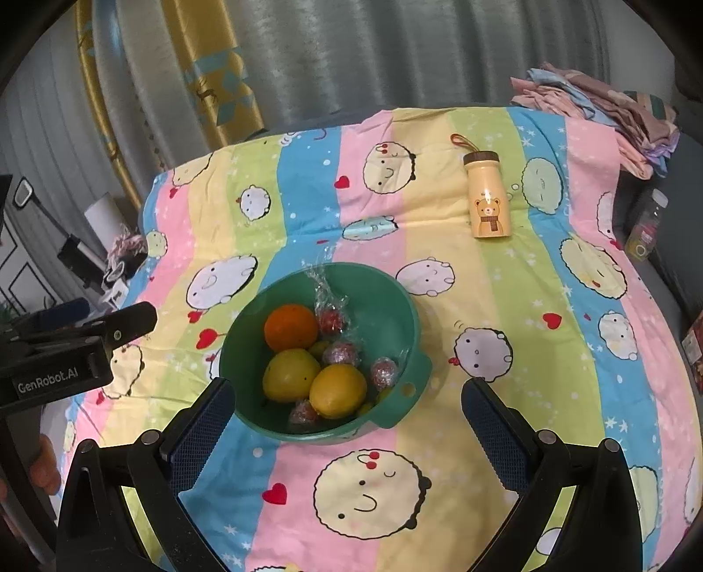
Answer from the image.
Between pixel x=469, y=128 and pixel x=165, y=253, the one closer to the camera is pixel x=469, y=128.
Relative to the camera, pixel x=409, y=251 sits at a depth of 41.7 cm.
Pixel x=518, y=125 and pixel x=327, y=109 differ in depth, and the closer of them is pixel x=518, y=125.
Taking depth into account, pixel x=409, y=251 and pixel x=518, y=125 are 34.3 cm apart.
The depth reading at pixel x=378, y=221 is 48.9 cm.
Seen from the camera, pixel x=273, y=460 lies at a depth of 24.3 cm.
